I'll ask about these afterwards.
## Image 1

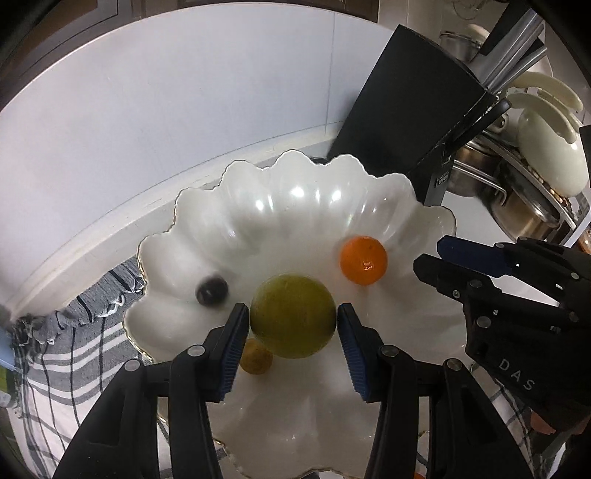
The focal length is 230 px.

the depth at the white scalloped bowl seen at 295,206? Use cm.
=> 24.1
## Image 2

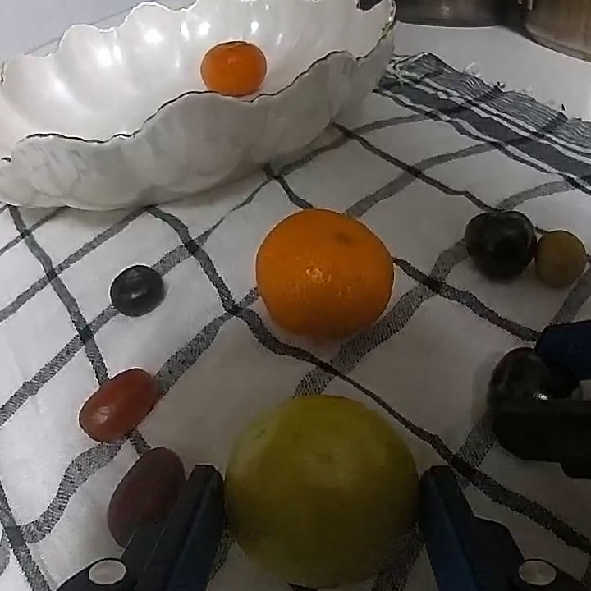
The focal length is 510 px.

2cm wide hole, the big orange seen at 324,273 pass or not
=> No.
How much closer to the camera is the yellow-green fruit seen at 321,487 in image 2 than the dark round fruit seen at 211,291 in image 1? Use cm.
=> 9.3
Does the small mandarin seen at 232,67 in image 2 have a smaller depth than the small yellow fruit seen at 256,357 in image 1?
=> No.
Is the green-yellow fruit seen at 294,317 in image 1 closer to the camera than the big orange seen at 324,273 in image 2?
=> Yes.
